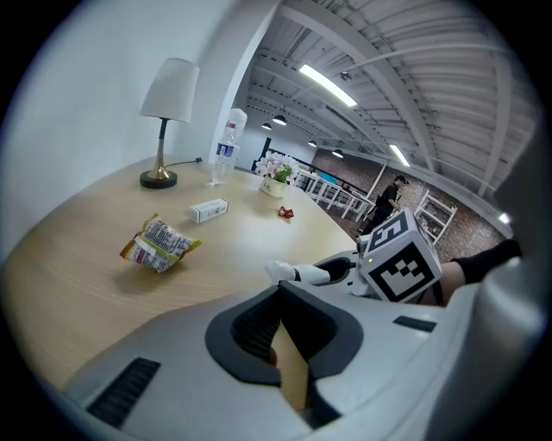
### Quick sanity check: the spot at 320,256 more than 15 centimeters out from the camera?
Yep.

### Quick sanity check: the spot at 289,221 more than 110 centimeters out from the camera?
Nope.

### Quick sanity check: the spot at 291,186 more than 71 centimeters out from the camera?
Yep.

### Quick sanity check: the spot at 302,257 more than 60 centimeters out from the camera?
Nope.

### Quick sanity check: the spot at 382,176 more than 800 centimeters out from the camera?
Nope.

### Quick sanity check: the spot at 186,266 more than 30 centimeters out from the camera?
Nope.

